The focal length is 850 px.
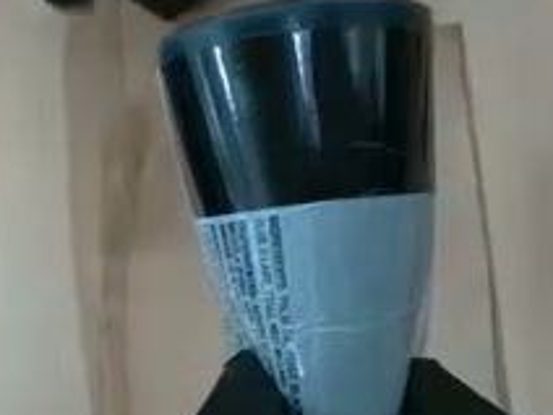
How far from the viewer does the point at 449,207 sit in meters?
0.271

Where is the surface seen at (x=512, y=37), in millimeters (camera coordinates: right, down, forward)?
(78, -56, 283)

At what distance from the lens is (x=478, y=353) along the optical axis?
25.5 centimetres

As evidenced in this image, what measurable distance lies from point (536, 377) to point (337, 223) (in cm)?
18.2

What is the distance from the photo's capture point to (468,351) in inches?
10.09

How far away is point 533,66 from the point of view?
10.96 inches

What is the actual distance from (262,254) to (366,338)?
14mm

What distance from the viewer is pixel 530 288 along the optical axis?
0.257 m

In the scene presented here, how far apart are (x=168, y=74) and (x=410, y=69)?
0.089ft

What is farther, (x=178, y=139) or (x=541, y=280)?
(x=541, y=280)

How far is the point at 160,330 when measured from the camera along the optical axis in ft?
0.922

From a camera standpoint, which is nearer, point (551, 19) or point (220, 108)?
point (220, 108)

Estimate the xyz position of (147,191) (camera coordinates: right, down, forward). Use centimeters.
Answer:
(-4.5, -0.5, 29.7)

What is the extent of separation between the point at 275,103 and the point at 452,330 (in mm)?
185

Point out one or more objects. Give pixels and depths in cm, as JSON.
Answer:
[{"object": "white label", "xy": [301, 212], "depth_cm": 8.9}]

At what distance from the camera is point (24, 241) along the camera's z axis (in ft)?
0.993

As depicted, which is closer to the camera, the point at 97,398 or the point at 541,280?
the point at 541,280

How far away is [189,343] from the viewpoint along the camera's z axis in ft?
0.909
